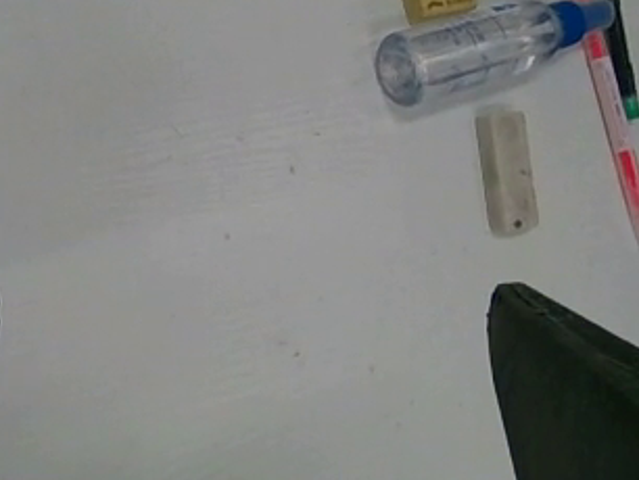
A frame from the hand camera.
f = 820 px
How far back from the lens is the spot at (305, 433)? Use mm. Roughly is fine. About 325 mm
How far is the spot at (126, 385) from where the picture was taken? Use mm. Roughly is fine. About 290 mm
Range to the spot at (30, 155)? Use mm. Roughly is fine. About 277 mm
What distance separates the spot at (232, 410) from the camera? Use mm. Roughly is fine. About 310 mm
Looking at this photo, what's the depth of the spot at (594, 113)? Use mm. Roughly is fine. About 419 mm
Please compute the straight-line distance between the spot at (126, 385) and the spot at (232, 410). Use mm. Roughly is fine. About 43 mm
